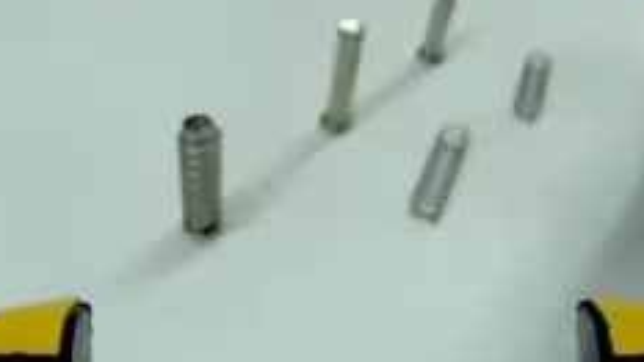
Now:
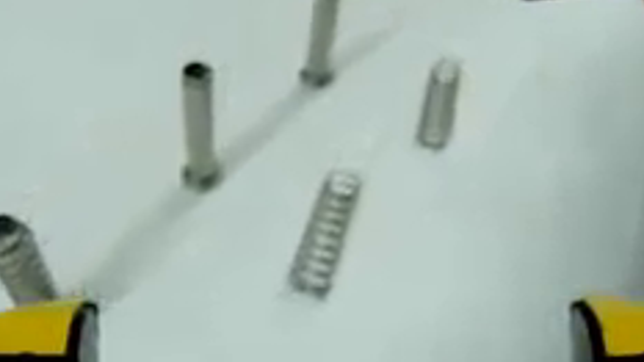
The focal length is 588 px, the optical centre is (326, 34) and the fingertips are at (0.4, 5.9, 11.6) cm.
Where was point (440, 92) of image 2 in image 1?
[534, 77]
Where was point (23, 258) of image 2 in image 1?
[208, 154]
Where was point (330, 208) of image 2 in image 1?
[443, 157]
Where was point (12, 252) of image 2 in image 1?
[202, 145]
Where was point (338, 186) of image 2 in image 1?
[451, 138]
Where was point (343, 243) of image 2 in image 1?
[454, 185]
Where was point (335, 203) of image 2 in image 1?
[448, 153]
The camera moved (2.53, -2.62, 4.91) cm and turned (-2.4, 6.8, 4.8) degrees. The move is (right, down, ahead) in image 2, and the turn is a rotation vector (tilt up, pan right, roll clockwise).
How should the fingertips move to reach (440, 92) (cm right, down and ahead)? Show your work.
In image 1: (534, 77)
Lens distortion: small
With the camera's turn undone = (534, 77) rotated by (2.4, -6.8, -4.8) degrees = (460, 37)
Disparity in y = 37 - 92 = -55 px
Pixels from centre = 37 - 34 = 3 px
Depth = (focal length · move down - pixels from centre · move ahead) / disparity = (588 · (-2.62) - 3 · 4.91) / (-55) = (-1540.56 - 14.73) / (-55) = -1555.29 / (-55) = 28.3 cm
Right of the camera = (x - centre x) · depth / focal length = (440 - 326) · 28.3 / 588 = 5.5 cm
Down from the camera = (y - centre y) · depth / focal length = (92 - 34) · 28.3 / 588 = 2.8 cm
From the fingertips = (right, down, depth) - fingertips = (5.5, 2.8, 28.3) - (0.4, 5.9, 11.6) = (5.1, -3.1, 16.7) cm
Between the fingers? no
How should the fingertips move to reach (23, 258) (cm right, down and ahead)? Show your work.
In image 1: (208, 154)
Lens distortion: too large to triangulate
Estimated depth ≈ 13.9 cm
Right of the camera ≈ -8.4 cm
Down from the camera ≈ 6.2 cm
From the fingertips = (right, down, depth) - fingertips = (-8.4, 6.2, 13.9) - (0.4, 5.9, 11.6) = (-8.8, 0.3, 2.3) cm
Between the fingers? no
